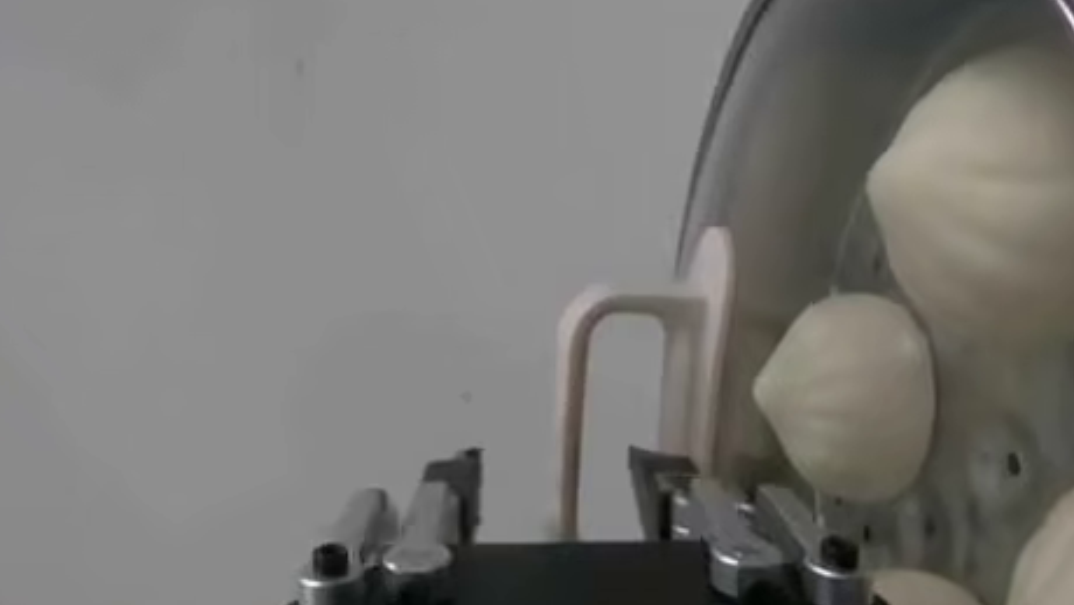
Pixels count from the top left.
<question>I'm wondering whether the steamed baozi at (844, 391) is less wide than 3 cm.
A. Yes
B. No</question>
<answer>B. No</answer>
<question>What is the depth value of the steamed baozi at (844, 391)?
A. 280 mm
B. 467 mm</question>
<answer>A. 280 mm</answer>
